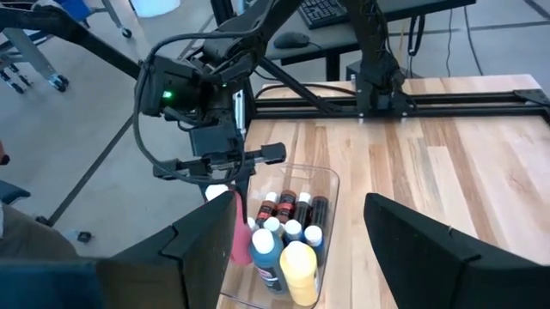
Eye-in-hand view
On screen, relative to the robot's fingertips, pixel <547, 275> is lower.
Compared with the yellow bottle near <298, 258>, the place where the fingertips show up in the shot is higher.
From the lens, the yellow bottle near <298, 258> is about 35cm away.
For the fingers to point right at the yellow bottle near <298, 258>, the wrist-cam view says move down.
